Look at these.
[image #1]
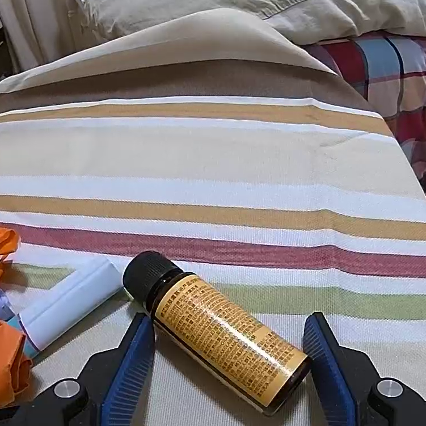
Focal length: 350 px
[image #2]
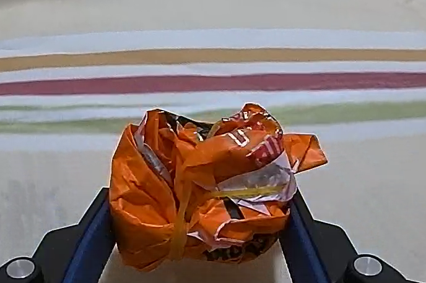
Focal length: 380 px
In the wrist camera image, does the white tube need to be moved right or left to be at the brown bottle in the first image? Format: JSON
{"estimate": "right"}
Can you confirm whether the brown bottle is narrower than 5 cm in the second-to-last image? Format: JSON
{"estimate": true}
